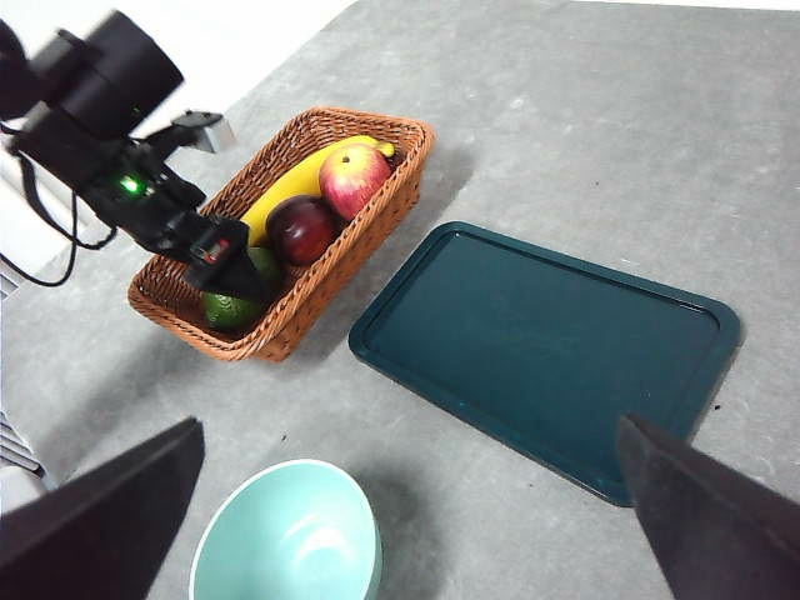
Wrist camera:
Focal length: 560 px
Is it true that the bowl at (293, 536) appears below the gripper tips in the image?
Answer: yes
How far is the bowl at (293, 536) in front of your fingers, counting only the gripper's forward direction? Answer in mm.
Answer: 201
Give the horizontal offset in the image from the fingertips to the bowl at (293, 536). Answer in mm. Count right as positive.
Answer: -81
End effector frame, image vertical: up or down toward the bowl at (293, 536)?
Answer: down
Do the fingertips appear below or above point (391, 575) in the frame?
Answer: above
